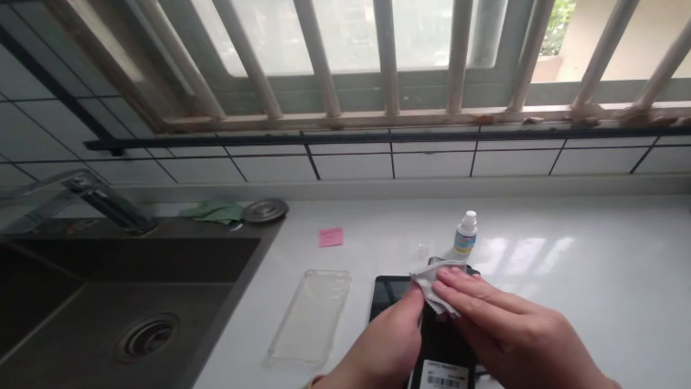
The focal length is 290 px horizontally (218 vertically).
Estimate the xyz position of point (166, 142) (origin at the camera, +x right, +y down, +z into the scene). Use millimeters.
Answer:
(-314, -125, 590)

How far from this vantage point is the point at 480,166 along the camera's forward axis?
516mm

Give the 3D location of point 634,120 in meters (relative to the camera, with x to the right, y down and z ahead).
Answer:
(0.458, -0.156, 0.390)

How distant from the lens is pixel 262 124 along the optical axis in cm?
53.2

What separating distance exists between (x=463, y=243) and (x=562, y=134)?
0.30 metres

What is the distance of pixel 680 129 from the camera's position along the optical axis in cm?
38.7

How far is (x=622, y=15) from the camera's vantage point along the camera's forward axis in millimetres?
305

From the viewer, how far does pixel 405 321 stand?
251 millimetres

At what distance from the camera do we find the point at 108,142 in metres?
0.60

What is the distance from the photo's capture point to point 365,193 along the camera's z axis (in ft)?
1.95

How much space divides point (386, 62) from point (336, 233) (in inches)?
14.80

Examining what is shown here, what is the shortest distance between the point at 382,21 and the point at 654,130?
48.4cm

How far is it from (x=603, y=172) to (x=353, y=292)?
53.4 centimetres

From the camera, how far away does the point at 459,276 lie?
285mm

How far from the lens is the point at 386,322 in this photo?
0.26 meters

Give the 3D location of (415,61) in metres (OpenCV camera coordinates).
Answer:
(0.133, -0.332, 0.532)
